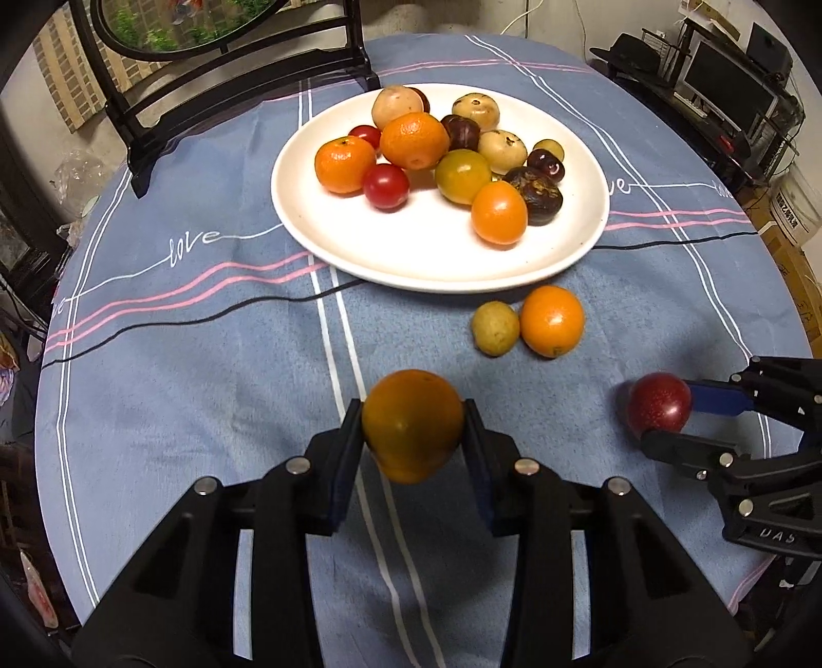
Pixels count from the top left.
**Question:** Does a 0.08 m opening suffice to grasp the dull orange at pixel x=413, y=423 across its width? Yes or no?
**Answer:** yes

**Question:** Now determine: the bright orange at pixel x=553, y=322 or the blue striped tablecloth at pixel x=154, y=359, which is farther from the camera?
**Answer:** The farther one is the blue striped tablecloth.

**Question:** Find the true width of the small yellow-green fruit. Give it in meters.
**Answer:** I'd put it at 0.026 m.

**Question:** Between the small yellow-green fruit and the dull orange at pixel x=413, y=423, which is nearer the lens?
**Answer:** The dull orange.

